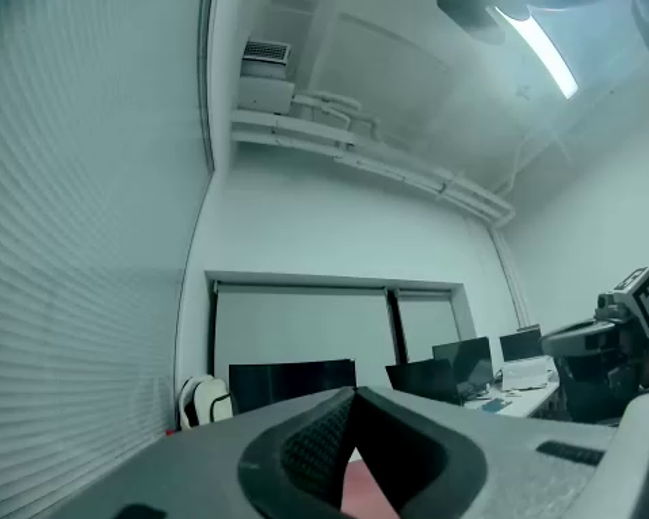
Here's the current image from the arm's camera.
As for the spot at column 518, row 359 and the spot at column 501, row 409, the farther away is the spot at column 518, row 359.
Of the two, the spot at column 231, row 148 and the spot at column 186, row 267, the one nearest the camera is the spot at column 186, row 267.
The straight-line distance between the spot at column 186, row 267 and the spot at column 518, row 359 is 238.3 centimetres.
The spot at column 243, row 155 appears at a camera distance of 179.9 centimetres.
Comparing the spot at column 233, row 373 and the spot at column 236, row 277, the more distant object is the spot at column 236, row 277.
